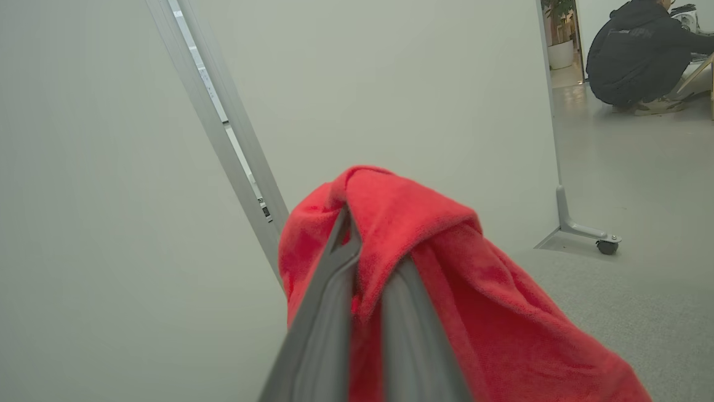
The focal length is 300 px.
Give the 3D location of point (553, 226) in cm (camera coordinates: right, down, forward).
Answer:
(76.9, 9.9, 116.9)

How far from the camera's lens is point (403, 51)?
700 mm

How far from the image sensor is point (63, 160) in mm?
437

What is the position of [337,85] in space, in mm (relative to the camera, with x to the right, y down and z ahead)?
(-41, -247, 636)

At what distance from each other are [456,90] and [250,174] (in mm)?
581

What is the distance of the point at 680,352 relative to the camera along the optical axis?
382 millimetres

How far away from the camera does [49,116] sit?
418mm

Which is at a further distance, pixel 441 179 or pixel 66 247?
pixel 441 179

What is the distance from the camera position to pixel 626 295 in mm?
496

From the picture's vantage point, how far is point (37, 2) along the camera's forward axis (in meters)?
0.38

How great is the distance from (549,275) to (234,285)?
62.7 cm

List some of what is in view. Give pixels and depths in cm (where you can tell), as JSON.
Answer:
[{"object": "garment", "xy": [454, 287]}, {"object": "person", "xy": [639, 47], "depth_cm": 173.2}]

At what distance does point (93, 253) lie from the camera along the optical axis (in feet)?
1.57

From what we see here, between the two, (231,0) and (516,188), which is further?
(516,188)

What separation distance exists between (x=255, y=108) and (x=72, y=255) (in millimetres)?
387

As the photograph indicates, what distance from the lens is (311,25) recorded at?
1.907 feet

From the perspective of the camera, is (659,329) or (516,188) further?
(516,188)

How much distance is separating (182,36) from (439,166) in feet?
2.10
